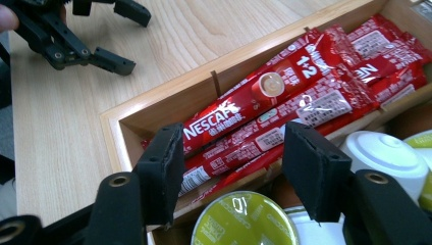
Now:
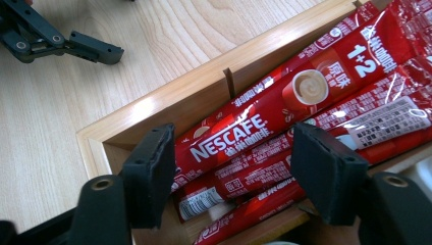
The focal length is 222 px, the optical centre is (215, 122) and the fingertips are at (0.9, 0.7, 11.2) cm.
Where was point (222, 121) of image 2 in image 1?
[208, 108]
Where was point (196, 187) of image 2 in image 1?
[187, 166]
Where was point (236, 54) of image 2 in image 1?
[220, 61]
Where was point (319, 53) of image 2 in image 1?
[279, 61]
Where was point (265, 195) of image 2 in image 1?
[241, 168]
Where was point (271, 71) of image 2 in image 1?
[247, 75]
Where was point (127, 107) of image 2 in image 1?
[135, 98]
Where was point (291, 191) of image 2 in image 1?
[261, 163]
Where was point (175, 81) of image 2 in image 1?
[174, 79]
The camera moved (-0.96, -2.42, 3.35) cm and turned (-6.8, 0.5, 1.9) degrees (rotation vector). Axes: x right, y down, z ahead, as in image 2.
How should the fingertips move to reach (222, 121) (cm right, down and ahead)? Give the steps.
Same point in image 1: (208, 108)
Lens distortion: small
Without the rotation = (208, 108) rotated by (6.8, -0.5, -1.9) degrees = (205, 81)
Shift in y = 81 - 121 = -40 px
Pixels from centre = 81 - 122 = -41 px
Depth = (focal length * move down - pixels from centre * move ahead) / shift = (222 * (-2.42) - (-41) * 3.35) / (-40) = (-537.24 - (-137.35)) / (-40) = -399.89 / (-40) = 10.0 cm
Right of the camera = (x - centre x) * depth / focal length = (222 - 215) * 10.0 / 222 = 0.3 cm
Down from the camera = (y - centre y) * depth / focal length = (121 - 122) * 10.0 / 222 = 0.0 cm
Offset = (right, down, depth) - fingertips = (0.3, 0.0, 10.0) - (0.9, 0.7, 11.2) = (-0.6, -0.7, -1.2) cm
Would closing now pinch that exact spot? maybe
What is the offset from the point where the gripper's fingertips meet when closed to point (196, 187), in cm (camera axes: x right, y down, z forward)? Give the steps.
Same point in image 1: (187, 166)
Lens distortion: small
Without the rotation = (187, 166) rotated by (6.8, -0.5, -1.9) degrees = (187, 140)
Shift in y = 140 - 187 = -47 px
Pixels from centre = 140 - 122 = 18 px
Depth = (focal length * move down - pixels from centre * move ahead) / shift = (222 * (-2.42) - 18 * 3.35) / (-47) = (-537.24 - 60.3) / (-47) = -597.54 / (-47) = 12.7 cm
Right of the camera = (x - centre x) * depth / focal length = (196 - 215) * 12.7 / 222 = -1.1 cm
Down from the camera = (y - centre y) * depth / focal length = (187 - 122) * 12.7 / 222 = 3.7 cm
Offset = (right, down, depth) - fingertips = (-1.1, 3.7, 12.7) - (0.9, 0.7, 11.2) = (-2.0, 3.0, 1.5) cm
Would closing now pinch that exact spot? no
